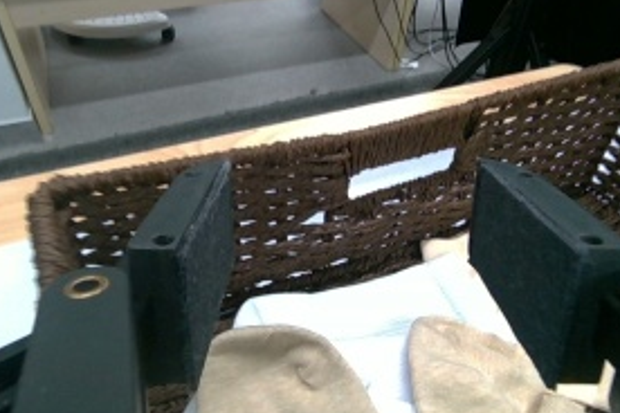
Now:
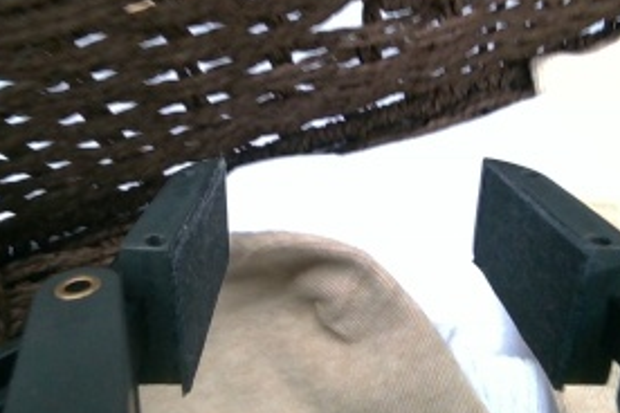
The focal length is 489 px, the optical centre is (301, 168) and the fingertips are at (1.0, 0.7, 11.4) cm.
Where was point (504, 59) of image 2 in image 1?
[406, 240]
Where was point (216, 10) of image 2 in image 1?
[254, 214]
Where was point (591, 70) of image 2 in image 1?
[456, 247]
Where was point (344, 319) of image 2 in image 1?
[313, 376]
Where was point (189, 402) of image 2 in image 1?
out of view
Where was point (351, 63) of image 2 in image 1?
[317, 242]
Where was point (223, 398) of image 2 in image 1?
out of view
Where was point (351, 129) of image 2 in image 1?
[315, 278]
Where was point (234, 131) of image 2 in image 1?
[250, 276]
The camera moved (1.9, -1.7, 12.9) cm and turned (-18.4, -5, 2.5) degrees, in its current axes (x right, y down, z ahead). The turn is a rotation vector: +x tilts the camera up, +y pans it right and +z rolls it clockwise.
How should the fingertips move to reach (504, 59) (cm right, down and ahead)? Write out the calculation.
Same point in image 1: (406, 240)
Lens distortion: small
Without the rotation = (406, 240) rotated by (18.4, 5, -2.5) degrees = (452, 76)
Disparity in x = 452 - 504 = -52 px
Pixels from centre = 452 - 301 = 151 px
Depth = (focal length · move right - pixels from centre · move ahead) / disparity = (489 · 1.9 - 151 · 12.9) / (-52) = (929.1 - 1947.9) / (-52) = -1018.8 / (-52) = 19.6 cm
Right of the camera = (x - centre x) · depth / focal length = (504 - 301) · 19.6 / 489 = 8.1 cm
Down from the camera = (y - centre y) · depth / focal length = (59 - 168) · 19.6 / 489 = -4.4 cm
From the fingertips = (right, down, depth) - fingertips = (8.1, -4.4, 19.6) - (1.0, 0.7, 11.4) = (7.1, -5.1, 8.2) cm
Would closing now pinch that exact spot? no
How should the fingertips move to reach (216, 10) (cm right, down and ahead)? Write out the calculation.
Same point in image 1: (254, 214)
Lens distortion: small
Without the rotation = (254, 214) rotated by (18.4, 5, -2.5) degrees = (295, 56)
Disparity in x = 295 - 216 = 79 px
Pixels from centre = 295 - 301 = -6 px
Depth = (focal length · move right - pixels from centre · move ahead) / disparity = (489 · 1.9 - (-6) · 12.9) / 79 = (929.1 - (-77.4)) / 79 = 1006.5 / 79 = 12.7 cm
Right of the camera = (x - centre x) · depth / focal length = (216 - 301) · 12.7 / 489 = -2.2 cm
Down from the camera = (y - centre y) · depth / focal length = (10 - 168) · 12.7 / 489 = -4.1 cm
From the fingertips = (right, down, depth) - fingertips = (-2.2, -4.1, 12.7) - (1.0, 0.7, 11.4) = (-3.2, -4.8, 1.3) cm
Would closing now pinch that exact spot? no
